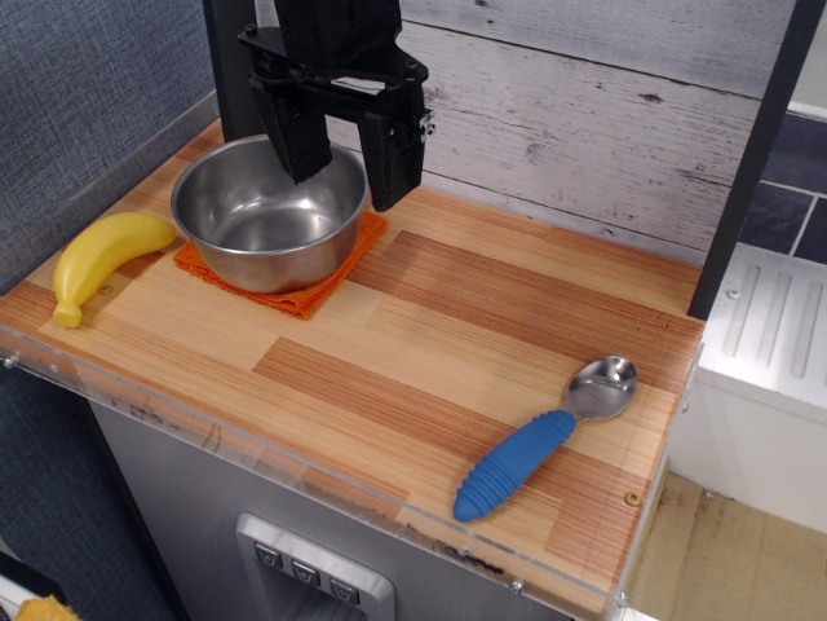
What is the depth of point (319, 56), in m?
0.315
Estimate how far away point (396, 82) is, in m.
0.303
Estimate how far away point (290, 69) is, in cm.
35.6
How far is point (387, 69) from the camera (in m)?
0.308
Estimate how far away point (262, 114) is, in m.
0.359
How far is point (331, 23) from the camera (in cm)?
30.6
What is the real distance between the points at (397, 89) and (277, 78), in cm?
6.6
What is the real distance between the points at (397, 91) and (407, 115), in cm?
1.1
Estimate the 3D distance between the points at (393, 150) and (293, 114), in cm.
6.6
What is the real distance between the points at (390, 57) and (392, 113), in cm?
2.3
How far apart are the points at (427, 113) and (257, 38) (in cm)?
9.2
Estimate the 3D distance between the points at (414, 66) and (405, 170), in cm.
5.3
